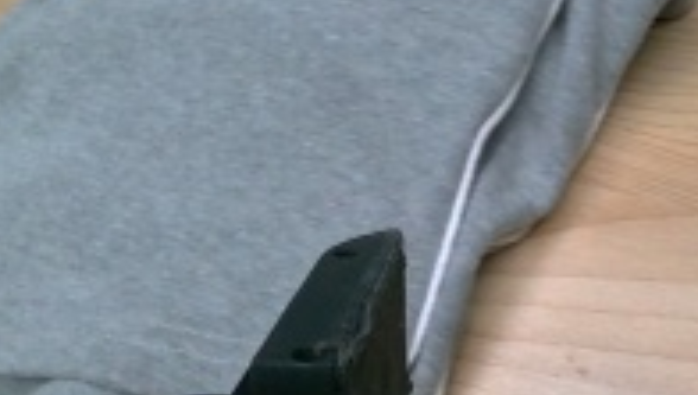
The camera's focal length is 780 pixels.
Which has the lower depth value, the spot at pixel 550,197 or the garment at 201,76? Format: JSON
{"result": "spot at pixel 550,197"}
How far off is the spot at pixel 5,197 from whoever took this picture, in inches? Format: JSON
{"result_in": 10.2}
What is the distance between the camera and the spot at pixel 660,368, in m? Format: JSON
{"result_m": 0.164}
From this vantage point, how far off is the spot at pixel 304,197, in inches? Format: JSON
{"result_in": 8.5}
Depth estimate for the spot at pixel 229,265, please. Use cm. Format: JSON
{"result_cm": 21.1}
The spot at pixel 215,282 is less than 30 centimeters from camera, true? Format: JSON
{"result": true}
